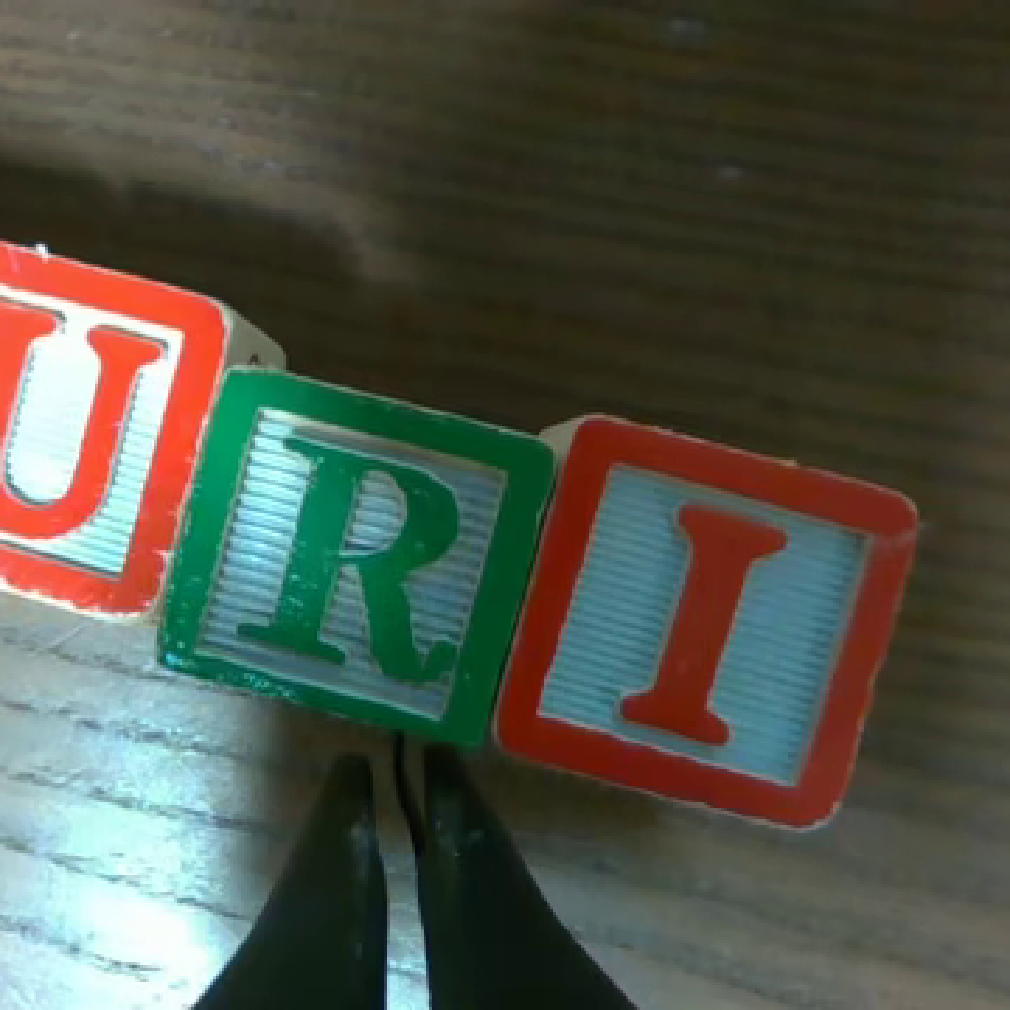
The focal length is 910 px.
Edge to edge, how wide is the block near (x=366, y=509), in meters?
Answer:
~0.029 meters.
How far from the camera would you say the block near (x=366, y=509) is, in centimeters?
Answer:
~7.8 centimeters.
